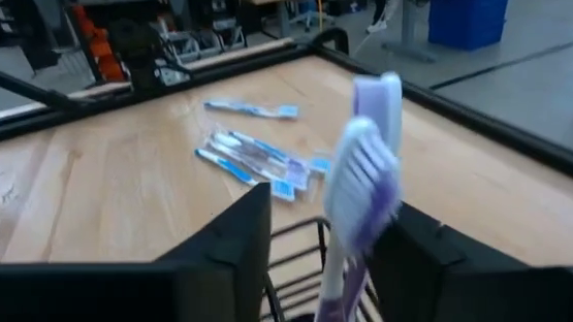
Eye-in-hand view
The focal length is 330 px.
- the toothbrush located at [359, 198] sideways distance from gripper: 0.8 centimeters right
